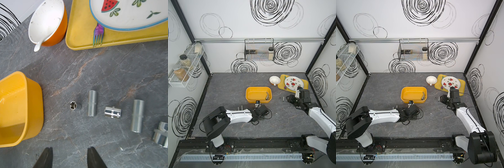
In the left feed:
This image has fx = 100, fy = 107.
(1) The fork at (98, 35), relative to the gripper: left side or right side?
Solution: right
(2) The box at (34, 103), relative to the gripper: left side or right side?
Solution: left
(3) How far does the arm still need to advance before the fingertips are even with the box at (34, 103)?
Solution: approx. 147 mm
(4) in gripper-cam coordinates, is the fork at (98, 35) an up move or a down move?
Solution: up
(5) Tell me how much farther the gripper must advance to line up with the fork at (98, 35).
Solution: approx. 198 mm
